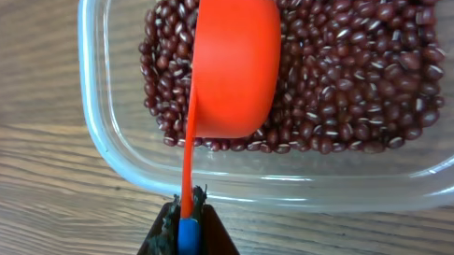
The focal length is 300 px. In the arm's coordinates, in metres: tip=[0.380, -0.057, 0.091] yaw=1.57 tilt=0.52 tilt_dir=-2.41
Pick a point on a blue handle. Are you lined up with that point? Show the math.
Blue handle: at (190, 227)
Spot straight below the gripper: (254, 158)
Error right in the picture ≈ 0.007 m, ignoring height (the point only appears left of the landing spot because of the viewpoint)
Error up in the picture ≈ 0.007 m, ignoring height (the point only appears below the landing spot because of the viewpoint)
Picture right, in the arm's axes = (cos(yaw), sin(yaw)) = (cos(1.57), sin(1.57)) = (0.001, 1.000)
Picture up, in the arm's axes = (-sin(yaw), cos(yaw)) = (-1.000, 0.001)
Move = error right × picture right + error up × picture up = 0.007 × (0.001, 1.000) + 0.007 × (-1.000, 0.001) = (-0.007, 0.007) m
Target = tip + move = (0.380, -0.057) + (-0.007, 0.007) = (0.373, -0.050) m
Distance to move = √((-0.007)² + 0.007²) = 0.010 m
Lined up (within 0.02 m)? 0.010 < 0.02, so yes
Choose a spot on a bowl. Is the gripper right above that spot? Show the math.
Bowl: at (424, 175)
Spot straight below the gripper: (254, 158)
Error right in the picture ≈ 0.087 m
Error up in the picture ≈ -0.002 m
Picture right, in the arm's axes = (cos(yaw), sin(yaw)) = (cos(1.57), sin(1.57)) = (0.001, 1.000)
Picture up, in the arm's axes = (-sin(yaw), cos(yaw)) = (-1.000, 0.001)
Move = error right × picture right + error up × picture up = 0.087 × (0.001, 1.000) + (-0.002) × (-1.000, 0.001) = (0.002, 0.087) m
Target = tip + move = (0.380, -0.057) + (0.002, 0.087) = (0.382, 0.030) m
Distance to move = √(0.002² + 0.087²) = 0.087 m
Lined up (within 0.02 m)? 0.087 ≥ 0.02, so no
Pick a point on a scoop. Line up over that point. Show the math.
Scoop: at (237, 33)
Spot straight below the gripper: (254, 158)
Error right in the picture ≈ 0.010 m, ignoring height (the point only appears left of the landing spot because of the viewpoint)
Error up in the picture ≈ 0.059 m
Picture right, in the arm's axes = (cos(yaw), sin(yaw)) = (cos(1.57), sin(1.57)) = (0.001, 1.000)
Picture up, in the arm's axes = (-sin(yaw), cos(yaw)) = (-1.000, 0.001)
Move = error right × picture right + error up × picture up = 0.010 × (0.001, 1.000) + 0.059 × (-1.000, 0.001) = (-0.059, 0.010) m
Target = tip + move = (0.380, -0.057) + (-0.059, 0.010) = (0.321, -0.047) m
Distance to move = √((-0.059)² + 0.010²) = 0.060 m
Lined up to begin with (within 0.02 m)? 0.060 ≥ 0.02, so no
